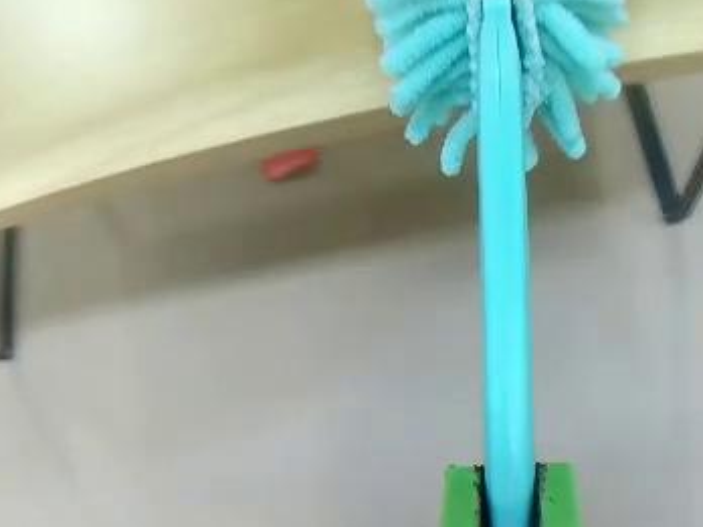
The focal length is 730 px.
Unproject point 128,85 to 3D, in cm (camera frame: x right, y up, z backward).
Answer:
(-8.3, 6.5, -25.5)

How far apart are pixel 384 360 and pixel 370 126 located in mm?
165

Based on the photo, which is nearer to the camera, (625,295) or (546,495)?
(546,495)

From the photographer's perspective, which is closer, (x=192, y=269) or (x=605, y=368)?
(x=605, y=368)

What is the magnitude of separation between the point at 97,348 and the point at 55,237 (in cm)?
8.2

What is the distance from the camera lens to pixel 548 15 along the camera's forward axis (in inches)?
6.41

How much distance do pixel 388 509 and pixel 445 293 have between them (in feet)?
0.373

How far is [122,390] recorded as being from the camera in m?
0.396

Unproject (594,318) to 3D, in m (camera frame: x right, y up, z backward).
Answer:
(0.122, -0.027, -0.354)

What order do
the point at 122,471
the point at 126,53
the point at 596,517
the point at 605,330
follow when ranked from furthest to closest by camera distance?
the point at 122,471
the point at 605,330
the point at 596,517
the point at 126,53

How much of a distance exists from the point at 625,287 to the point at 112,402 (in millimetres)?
287

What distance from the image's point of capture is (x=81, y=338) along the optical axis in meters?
0.412

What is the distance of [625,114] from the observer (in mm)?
382

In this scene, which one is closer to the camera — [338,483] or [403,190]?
[338,483]

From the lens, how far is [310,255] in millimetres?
396

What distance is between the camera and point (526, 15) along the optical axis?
6.15 inches

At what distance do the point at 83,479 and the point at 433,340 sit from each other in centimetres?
21.3

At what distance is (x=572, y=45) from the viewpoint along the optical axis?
0.165 metres

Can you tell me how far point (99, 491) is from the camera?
382mm

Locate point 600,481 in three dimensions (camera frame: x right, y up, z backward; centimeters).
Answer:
(11.9, -10.6, -32.9)

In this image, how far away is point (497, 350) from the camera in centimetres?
14.9

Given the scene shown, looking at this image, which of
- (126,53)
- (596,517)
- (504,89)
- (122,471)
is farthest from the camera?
(122,471)

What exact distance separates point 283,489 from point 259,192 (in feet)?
0.540
